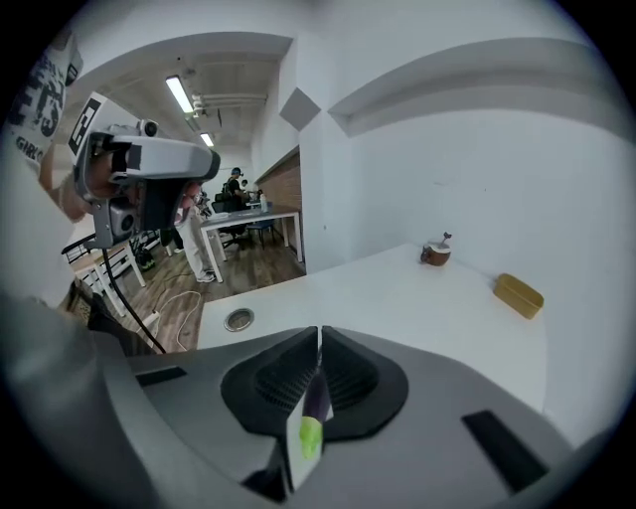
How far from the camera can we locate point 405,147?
0.56m

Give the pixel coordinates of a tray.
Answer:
(520, 293)

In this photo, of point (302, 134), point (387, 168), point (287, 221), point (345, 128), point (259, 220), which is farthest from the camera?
point (287, 221)

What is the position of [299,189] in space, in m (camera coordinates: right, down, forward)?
(-0.271, -0.844, 1.892)

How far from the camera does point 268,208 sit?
2233mm

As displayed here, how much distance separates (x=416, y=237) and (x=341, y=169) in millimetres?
646

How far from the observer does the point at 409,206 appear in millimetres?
632

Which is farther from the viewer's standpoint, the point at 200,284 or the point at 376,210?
the point at 200,284

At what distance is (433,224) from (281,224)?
2.79 meters

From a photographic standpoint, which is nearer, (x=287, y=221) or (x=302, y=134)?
(x=302, y=134)

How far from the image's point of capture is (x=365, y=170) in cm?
82.7

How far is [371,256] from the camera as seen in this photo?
0.55 metres

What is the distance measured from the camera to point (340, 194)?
3.241 feet

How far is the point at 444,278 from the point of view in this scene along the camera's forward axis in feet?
1.30

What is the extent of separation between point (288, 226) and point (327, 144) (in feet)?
6.58

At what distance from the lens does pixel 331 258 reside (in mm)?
1154

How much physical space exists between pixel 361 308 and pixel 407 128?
787 millimetres

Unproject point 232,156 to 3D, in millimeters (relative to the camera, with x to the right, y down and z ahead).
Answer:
(-3489, -3823, 4840)
